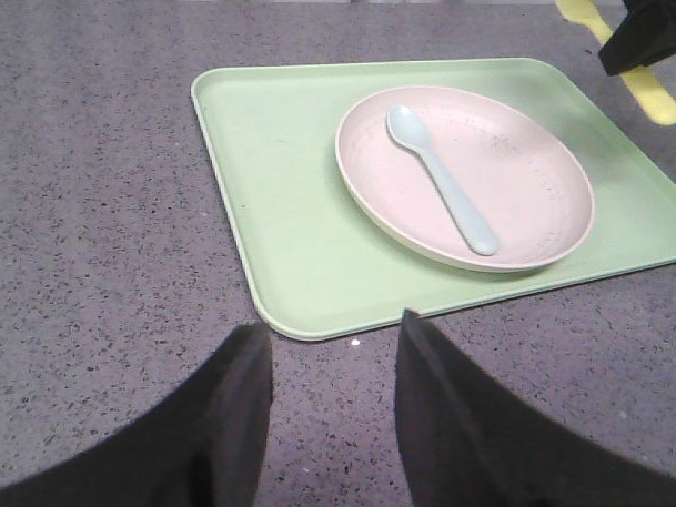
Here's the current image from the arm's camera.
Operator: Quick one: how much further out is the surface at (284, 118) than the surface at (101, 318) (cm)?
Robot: 14.0 cm
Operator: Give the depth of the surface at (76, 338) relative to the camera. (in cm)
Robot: 29.7 cm
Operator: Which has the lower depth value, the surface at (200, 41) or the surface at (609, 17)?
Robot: The surface at (200, 41)
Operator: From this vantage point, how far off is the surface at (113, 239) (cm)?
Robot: 34.3 cm
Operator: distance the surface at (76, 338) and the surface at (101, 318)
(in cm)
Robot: 1.7 cm
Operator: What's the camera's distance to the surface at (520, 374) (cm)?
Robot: 33.5 cm
